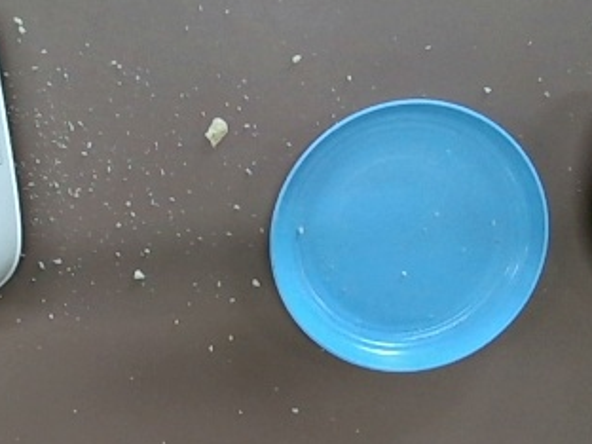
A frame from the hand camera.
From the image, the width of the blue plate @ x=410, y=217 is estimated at 19.7 cm.
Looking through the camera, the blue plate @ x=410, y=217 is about 53.6 cm away.
